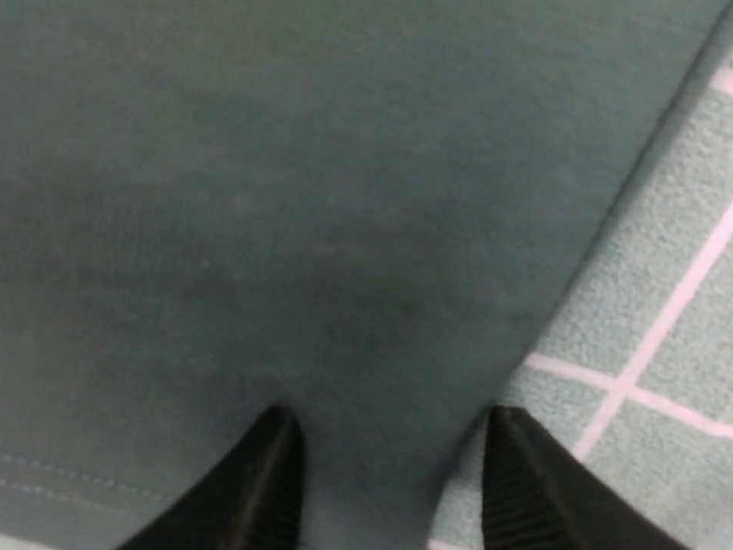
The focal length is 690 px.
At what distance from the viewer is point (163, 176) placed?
90 millimetres

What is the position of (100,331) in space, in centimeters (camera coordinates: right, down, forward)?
(-3.9, 0.8, 10.3)

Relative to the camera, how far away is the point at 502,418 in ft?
0.355

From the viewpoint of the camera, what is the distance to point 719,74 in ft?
0.272

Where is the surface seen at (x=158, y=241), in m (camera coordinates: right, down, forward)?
(-0.028, -0.005, 0.095)

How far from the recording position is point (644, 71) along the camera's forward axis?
82 millimetres

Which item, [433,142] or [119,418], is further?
[119,418]

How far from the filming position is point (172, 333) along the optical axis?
0.336ft

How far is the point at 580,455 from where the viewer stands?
11.5 cm

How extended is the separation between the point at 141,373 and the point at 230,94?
47 mm

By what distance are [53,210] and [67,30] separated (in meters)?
0.024

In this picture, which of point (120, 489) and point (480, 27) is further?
point (120, 489)

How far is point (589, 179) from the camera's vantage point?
0.089m

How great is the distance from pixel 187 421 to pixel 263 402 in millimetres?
13

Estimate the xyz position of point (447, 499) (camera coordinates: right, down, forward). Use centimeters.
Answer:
(1.5, 4.1, 12.5)

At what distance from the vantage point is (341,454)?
11.4cm

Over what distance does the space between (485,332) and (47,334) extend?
6.5cm

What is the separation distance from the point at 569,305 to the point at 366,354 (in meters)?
0.031

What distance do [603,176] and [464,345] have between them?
1.23 inches

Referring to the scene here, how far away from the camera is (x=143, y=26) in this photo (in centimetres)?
8.0

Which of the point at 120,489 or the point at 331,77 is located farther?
the point at 120,489
